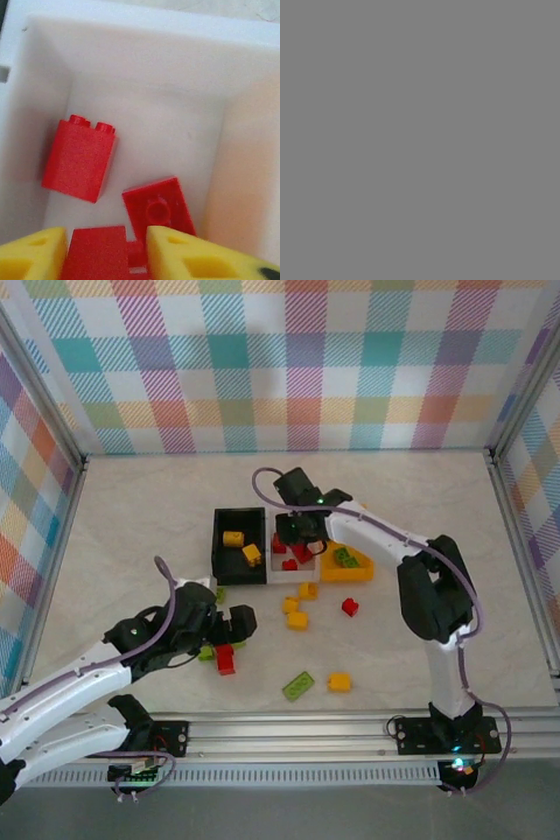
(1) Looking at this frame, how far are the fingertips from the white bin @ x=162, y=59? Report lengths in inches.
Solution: 3.3 in.
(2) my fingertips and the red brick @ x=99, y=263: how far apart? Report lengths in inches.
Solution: 0.3 in.
